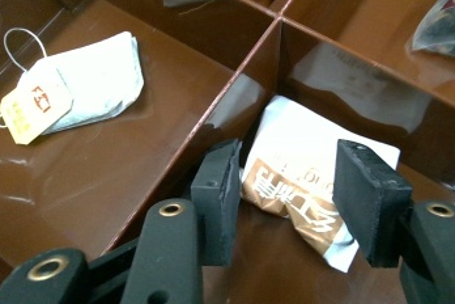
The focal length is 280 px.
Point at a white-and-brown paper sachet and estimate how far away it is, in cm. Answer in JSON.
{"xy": [306, 186], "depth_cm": 10.9}
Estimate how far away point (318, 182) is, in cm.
11.0
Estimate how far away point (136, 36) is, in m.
0.145
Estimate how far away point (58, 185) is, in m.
0.123
